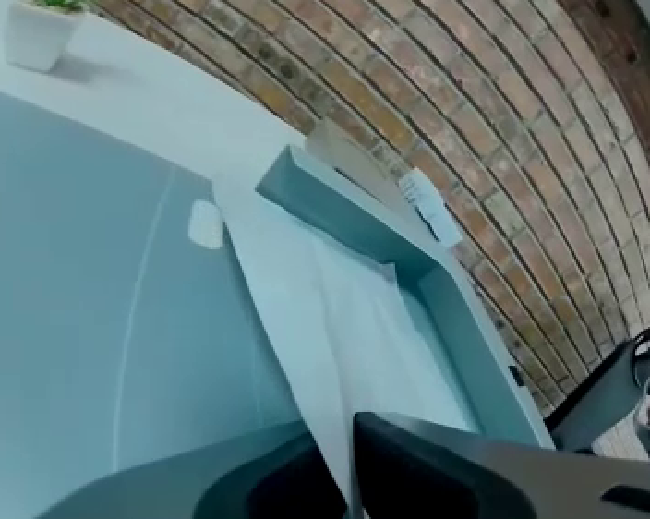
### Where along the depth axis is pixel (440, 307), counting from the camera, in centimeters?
23.6 cm or so.

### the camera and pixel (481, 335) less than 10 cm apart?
no

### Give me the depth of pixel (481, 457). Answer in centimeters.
Somewhere near 5.9 cm.

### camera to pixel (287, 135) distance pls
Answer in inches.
Pixel (287, 135) sits about 13.8 in away.

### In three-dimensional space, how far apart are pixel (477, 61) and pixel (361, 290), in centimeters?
roughly 51.4 cm

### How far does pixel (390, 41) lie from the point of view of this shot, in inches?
Roughly 17.1 in from the viewpoint.

